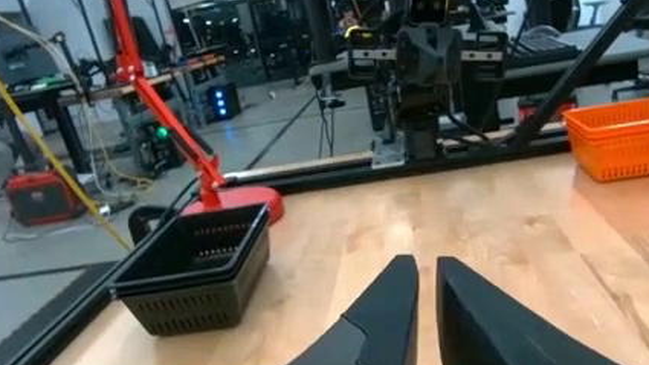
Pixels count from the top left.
the spot at (275, 49) depth - 4.5 m
depth to the spot at (182, 8) - 4.5 m
the spot at (284, 77) camera distance - 4.5 m
